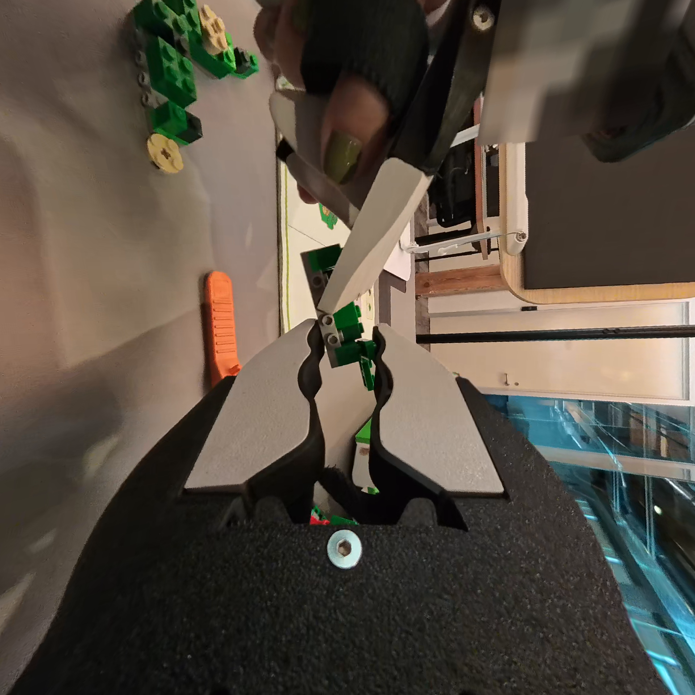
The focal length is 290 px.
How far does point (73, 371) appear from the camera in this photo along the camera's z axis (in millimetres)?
109

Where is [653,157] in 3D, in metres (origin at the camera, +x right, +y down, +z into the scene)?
(0.337, -0.209, 0.321)

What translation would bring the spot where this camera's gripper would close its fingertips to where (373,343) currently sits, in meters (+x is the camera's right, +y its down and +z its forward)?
(0.011, 0.008, -0.023)

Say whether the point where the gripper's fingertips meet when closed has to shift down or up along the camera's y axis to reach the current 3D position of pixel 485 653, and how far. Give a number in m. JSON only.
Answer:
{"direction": "down", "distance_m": 0.051}

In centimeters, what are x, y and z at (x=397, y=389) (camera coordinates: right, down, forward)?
(1.5, 1.3, 8.9)

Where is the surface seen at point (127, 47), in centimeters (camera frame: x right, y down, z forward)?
(-9.5, -13.0, 12.6)

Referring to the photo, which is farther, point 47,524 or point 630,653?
point 47,524

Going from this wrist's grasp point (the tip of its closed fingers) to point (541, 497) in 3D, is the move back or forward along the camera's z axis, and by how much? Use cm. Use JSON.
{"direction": "back", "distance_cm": 8.2}

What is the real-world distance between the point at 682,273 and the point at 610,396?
3556 millimetres

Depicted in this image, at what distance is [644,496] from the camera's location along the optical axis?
3900 millimetres

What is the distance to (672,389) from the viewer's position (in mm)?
2770

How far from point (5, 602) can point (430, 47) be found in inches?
8.53

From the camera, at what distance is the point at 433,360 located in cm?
10.1

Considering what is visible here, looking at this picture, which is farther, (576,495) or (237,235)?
(576,495)

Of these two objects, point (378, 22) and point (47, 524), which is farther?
point (47, 524)

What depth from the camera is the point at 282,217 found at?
21.3 cm

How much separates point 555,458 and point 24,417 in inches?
163.42

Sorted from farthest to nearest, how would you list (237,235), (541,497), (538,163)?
(538,163), (237,235), (541,497)

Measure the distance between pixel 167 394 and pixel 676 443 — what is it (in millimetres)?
4415

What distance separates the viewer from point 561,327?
3146 millimetres

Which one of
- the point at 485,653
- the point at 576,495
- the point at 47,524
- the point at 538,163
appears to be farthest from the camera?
the point at 576,495

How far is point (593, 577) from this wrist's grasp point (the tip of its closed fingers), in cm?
11.4

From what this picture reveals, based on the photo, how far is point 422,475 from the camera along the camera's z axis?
0.214 feet

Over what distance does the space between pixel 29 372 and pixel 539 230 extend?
1.444 feet

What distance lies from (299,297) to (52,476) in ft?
0.551

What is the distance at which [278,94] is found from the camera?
0.316 ft

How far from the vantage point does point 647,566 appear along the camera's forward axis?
3886mm
